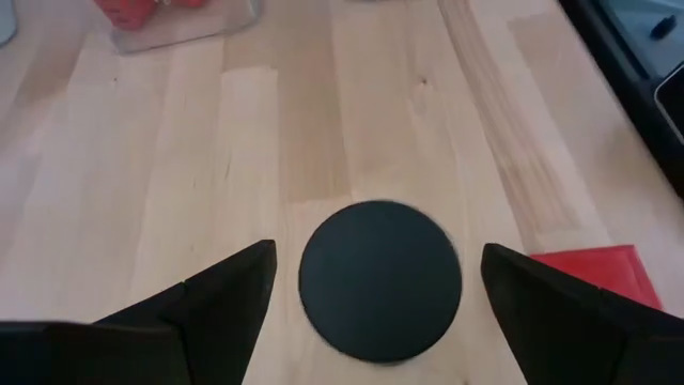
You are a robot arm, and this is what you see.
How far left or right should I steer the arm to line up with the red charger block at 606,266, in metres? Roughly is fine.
About 0.12 metres right, I think.

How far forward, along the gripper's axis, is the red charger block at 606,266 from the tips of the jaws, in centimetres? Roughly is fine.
5 centimetres from the fingertips.

